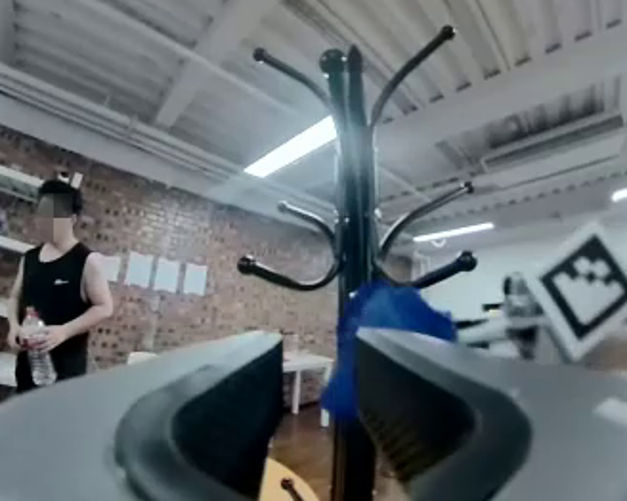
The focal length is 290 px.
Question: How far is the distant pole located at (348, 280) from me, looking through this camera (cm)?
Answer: 31.5 centimetres.

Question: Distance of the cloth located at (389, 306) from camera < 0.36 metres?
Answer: Yep.

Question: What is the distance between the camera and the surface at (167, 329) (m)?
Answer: 2.383 metres.

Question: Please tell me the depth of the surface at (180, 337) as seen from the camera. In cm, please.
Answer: 246.2 centimetres.

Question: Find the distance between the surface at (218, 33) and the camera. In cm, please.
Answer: 121.7 centimetres.

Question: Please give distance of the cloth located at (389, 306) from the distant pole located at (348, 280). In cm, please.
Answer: 11.0 centimetres.

